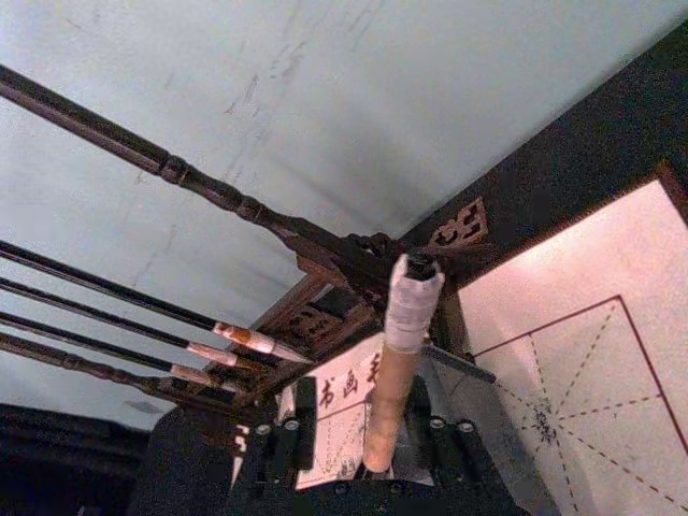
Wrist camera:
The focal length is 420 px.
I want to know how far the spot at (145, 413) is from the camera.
I'd estimate 34.3 inches.
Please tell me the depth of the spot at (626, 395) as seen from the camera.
Roughly 7.4 inches.
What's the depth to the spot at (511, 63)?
Somewhere near 10.7 inches.
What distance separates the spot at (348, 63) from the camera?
About 10.9 inches.
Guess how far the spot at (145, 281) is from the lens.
Close to 19.2 inches.
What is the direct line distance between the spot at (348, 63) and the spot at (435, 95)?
Looks like 2.5 inches.
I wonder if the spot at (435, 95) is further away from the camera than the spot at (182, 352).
No
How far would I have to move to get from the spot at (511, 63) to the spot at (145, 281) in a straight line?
About 16.8 inches, straight-line.
